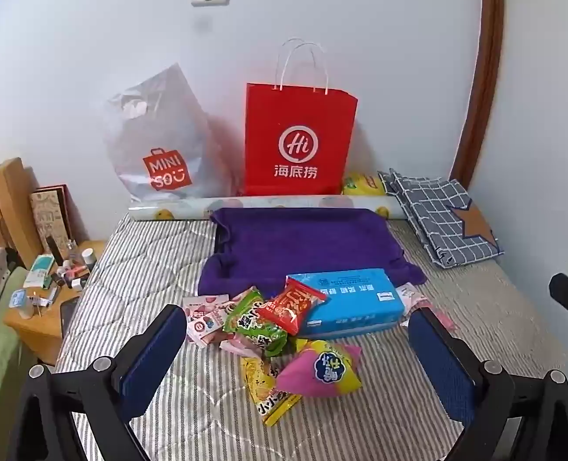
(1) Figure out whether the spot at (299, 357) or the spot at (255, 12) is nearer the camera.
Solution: The closer one is the spot at (299, 357).
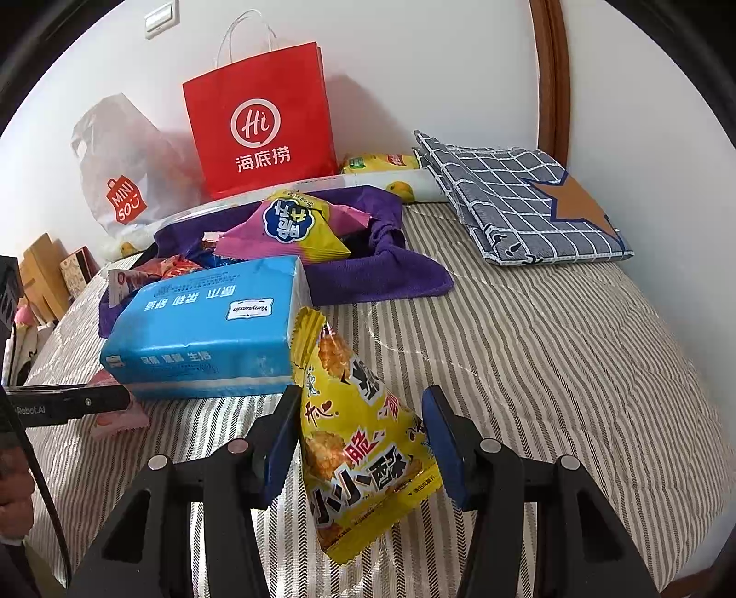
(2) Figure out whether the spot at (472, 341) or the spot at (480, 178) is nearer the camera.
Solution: The closer one is the spot at (472, 341).
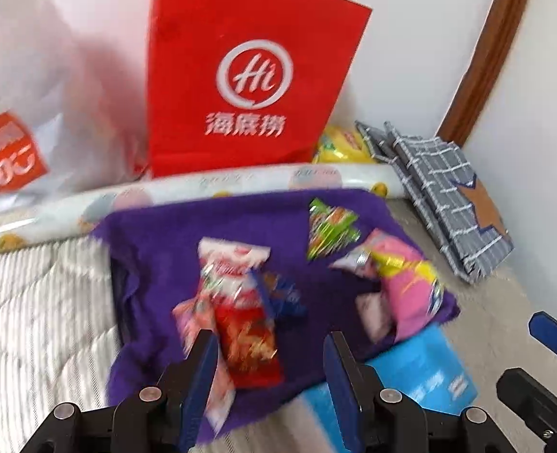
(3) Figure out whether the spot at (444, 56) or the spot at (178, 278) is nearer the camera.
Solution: The closer one is the spot at (178, 278).
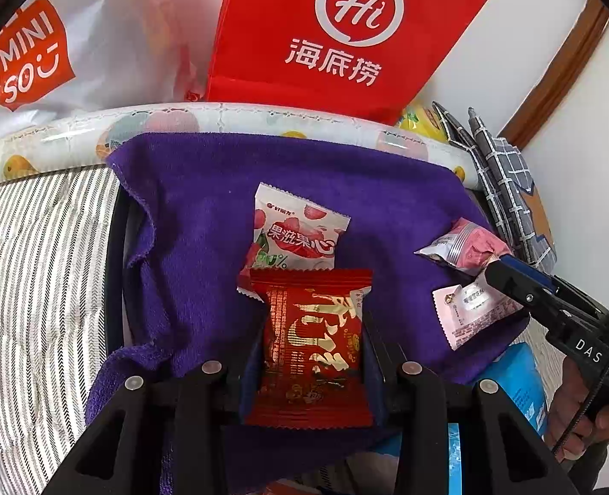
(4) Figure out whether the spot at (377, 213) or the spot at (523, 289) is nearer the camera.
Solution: The closer one is the spot at (523, 289).
